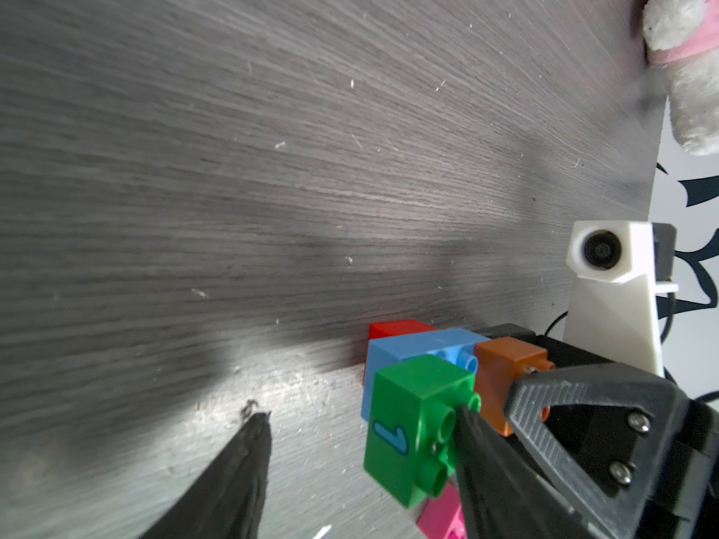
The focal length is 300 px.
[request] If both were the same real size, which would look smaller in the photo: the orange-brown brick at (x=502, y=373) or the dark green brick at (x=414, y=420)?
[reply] the orange-brown brick
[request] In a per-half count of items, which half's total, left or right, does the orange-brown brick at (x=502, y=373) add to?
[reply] right
